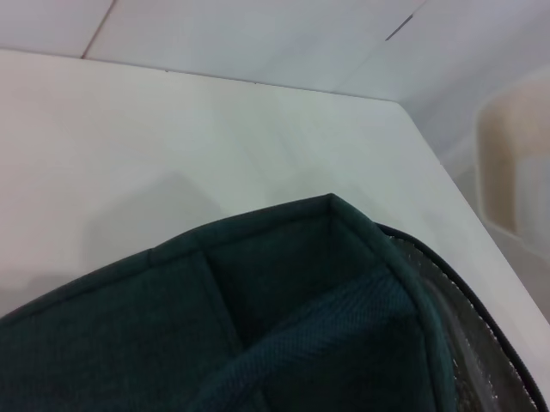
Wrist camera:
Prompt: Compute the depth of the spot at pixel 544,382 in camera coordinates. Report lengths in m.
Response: Depth: 0.699 m.

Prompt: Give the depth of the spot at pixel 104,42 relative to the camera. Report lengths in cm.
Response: The camera is 45.2 cm from the spot at pixel 104,42.

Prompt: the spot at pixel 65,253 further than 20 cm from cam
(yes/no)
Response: Yes

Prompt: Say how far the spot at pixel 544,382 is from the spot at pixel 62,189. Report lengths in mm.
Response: The distance is about 653 mm.

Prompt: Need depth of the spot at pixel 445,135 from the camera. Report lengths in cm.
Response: 119.9 cm, roughly.

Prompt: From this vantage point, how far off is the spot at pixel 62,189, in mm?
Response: 376 mm from the camera.

